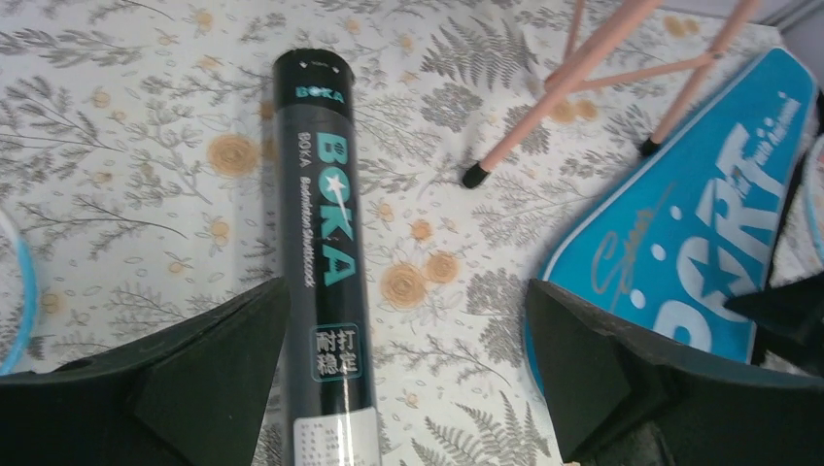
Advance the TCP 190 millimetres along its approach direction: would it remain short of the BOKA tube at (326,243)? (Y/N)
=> N
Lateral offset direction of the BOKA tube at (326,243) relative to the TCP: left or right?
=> left
